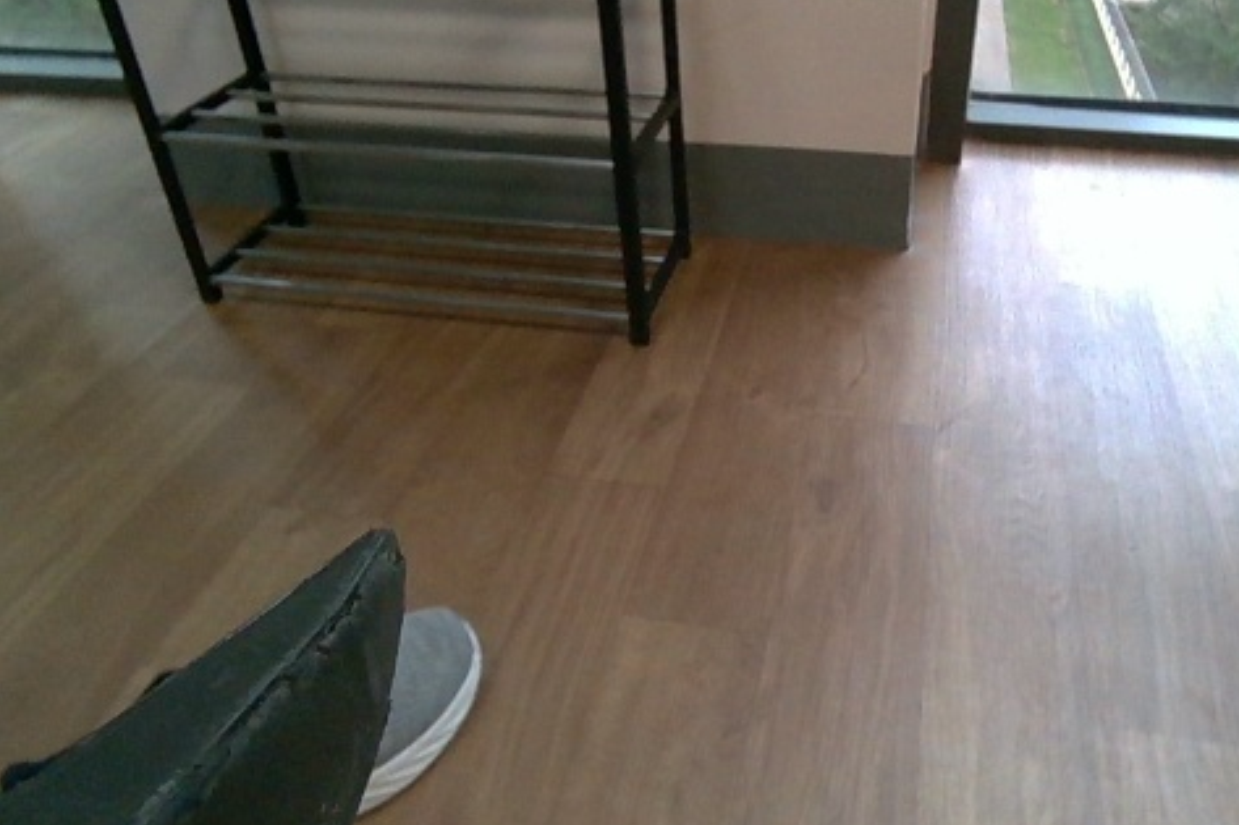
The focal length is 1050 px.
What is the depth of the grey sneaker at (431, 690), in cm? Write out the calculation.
Actual size ~ 12.3 cm
Edges: (409, 784), (450, 611)
Size in pixels = sqrt((450 - 409)**2 + (784 - 611)**2) = 178 px
Depth = focal length * actual size / size in pixels = 1050 * 12.3 / 178 = 72.6 cm
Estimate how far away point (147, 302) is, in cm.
111.8
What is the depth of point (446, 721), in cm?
66.6
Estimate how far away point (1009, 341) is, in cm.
104.4
